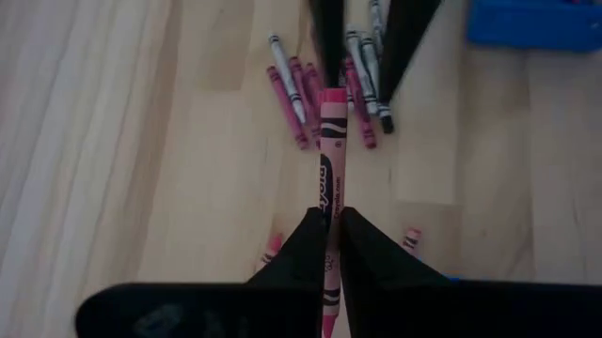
The loose crayons at 313,83 appear at a camera distance of twenty-five centimetres.
A straight line from the loose crayons at 313,83 to the point at 542,106 would be seventeen centimetres long.
Of the two, the point at 498,67 and the pinkish-red crayon at 329,155, the farther is the point at 498,67.
The depth at the point at 542,106 is twenty-two centimetres.
The depth at the point at 114,97 is thirty centimetres.
The point at 147,227 appears at a camera distance of twenty-six centimetres.
